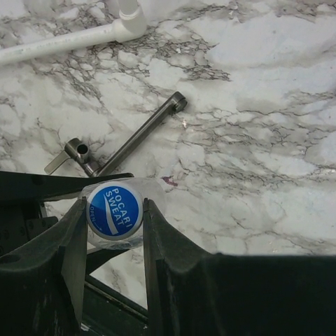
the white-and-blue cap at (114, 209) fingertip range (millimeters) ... 10
